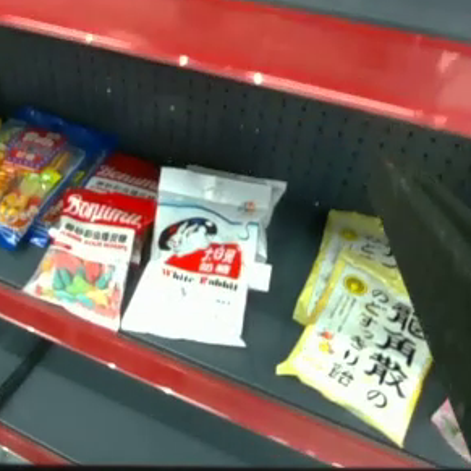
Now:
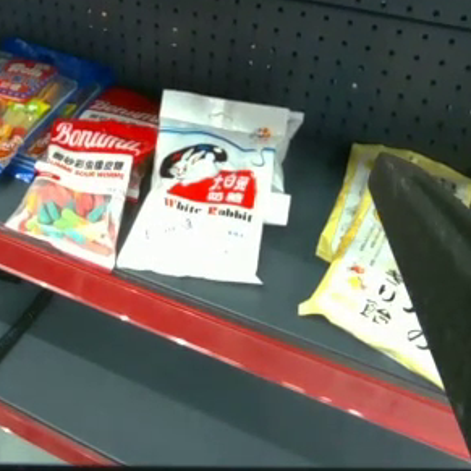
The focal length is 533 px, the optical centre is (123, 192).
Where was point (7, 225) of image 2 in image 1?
[25, 290]
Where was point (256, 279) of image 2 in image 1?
[240, 342]
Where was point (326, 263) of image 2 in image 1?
[301, 326]
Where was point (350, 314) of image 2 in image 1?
[319, 375]
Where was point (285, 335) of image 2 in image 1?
[262, 391]
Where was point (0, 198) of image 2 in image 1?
[18, 262]
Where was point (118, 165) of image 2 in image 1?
[122, 238]
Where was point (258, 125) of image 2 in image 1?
[244, 199]
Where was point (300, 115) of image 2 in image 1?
[283, 184]
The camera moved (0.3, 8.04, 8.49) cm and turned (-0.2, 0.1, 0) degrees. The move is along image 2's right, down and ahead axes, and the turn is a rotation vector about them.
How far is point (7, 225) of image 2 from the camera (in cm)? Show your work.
Match in image 1: (25, 290)
Lens distortion: small
With the camera's turn undone = (25, 290) rotated by (0.2, -0.1, 0) degrees = (24, 288)
Disparity in y = 288 − 225 = 63 px
Pixels from centre = 288 − 192 = 96 px
Depth = (focal length × move down − pixels from centre × move ahead) / disparity = (533 × 8.04 − 96 × 8.49) / 63 = (4285.32 − 815.04) / 63 = 3470.28 / 63 = 55.1 cm
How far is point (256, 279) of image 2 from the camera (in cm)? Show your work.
Match in image 1: (240, 342)
Lens distortion: small
With the camera's turn undone = (240, 342) rotated by (0.2, -0.1, 0) degrees = (239, 340)
Disparity in y = 340 − 279 = 61 px
Pixels from centre = 340 − 192 = 148 px
Depth = (focal length × move down − pixels from centre × move ahead) / disparity = (533 × 8.04 − 148 × 8.49) / 61 = (4285.32 − 1256.52) / 61 = 3028.8 / 61 = 49.7 cm
